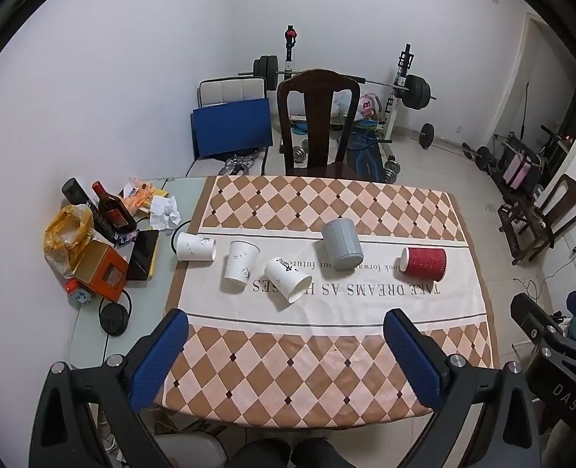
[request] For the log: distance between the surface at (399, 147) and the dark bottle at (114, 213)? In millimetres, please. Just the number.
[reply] 2552
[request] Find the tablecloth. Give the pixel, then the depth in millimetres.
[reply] (360, 307), 525 mm
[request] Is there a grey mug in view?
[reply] yes
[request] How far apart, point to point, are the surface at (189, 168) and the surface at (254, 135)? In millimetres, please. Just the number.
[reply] 439
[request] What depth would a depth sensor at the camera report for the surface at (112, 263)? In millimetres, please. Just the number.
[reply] 479
